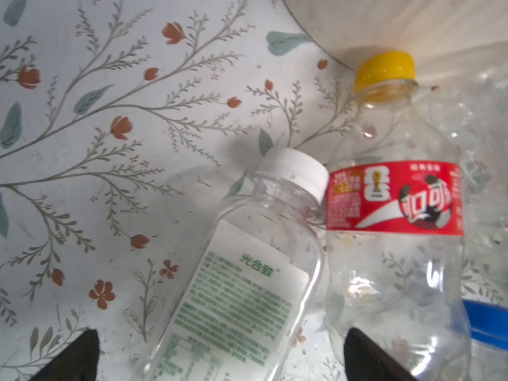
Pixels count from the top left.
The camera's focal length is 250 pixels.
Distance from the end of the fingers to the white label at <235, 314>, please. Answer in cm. Approximately 3.2 centimeters.
